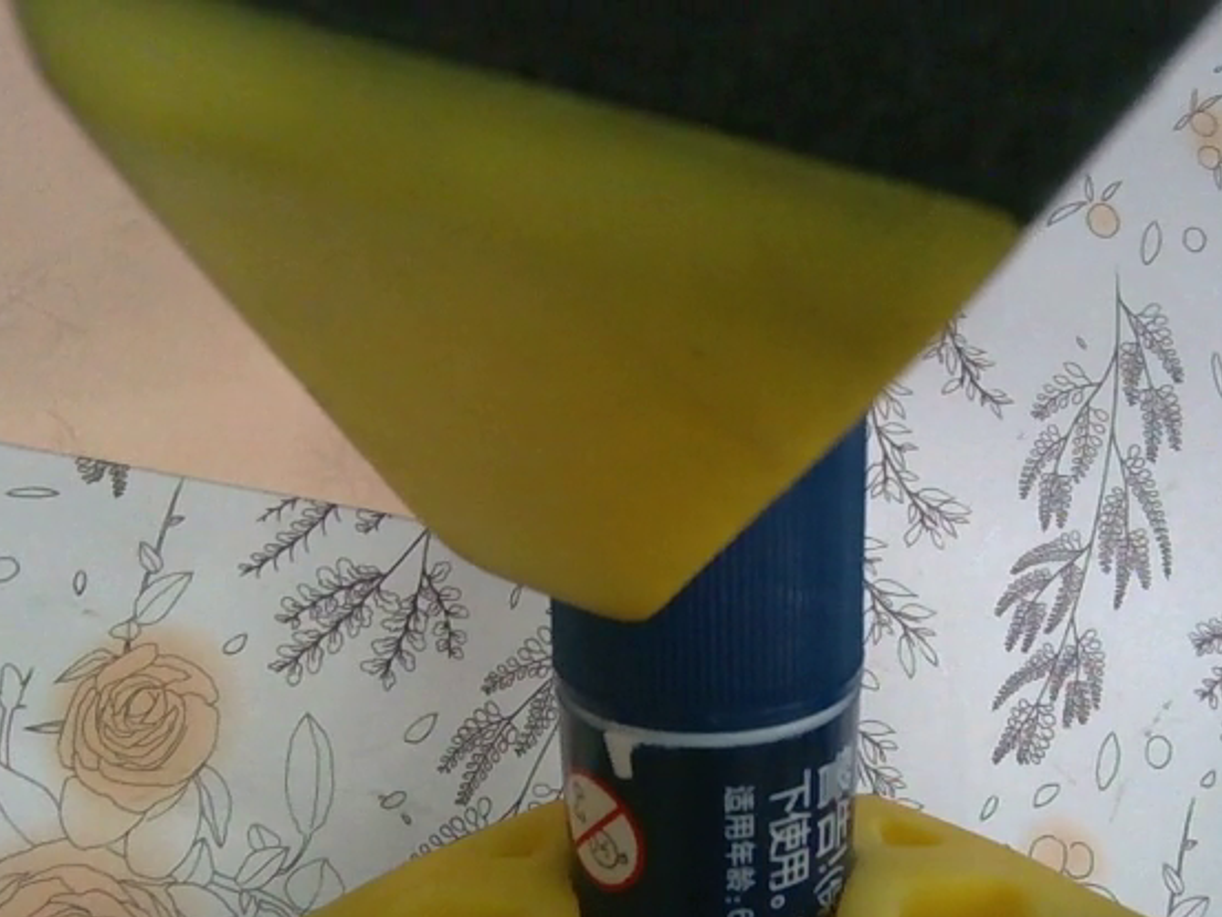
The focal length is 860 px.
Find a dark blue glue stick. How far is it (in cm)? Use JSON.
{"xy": [710, 717], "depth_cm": 6.1}
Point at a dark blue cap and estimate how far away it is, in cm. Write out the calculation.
Location: (759, 646)
Edge pixels: (594, 710), (862, 555)
Size in the image = √((862 - 594)² + (710 - 555)²) = 310 px
Physical size ≈ 2.3 cm
Depth = focal length × physical size / size in the image = 860 × 2.3 / 310 = 6.4 cm
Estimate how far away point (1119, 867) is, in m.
0.17
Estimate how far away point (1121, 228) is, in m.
0.20
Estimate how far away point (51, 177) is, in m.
0.17
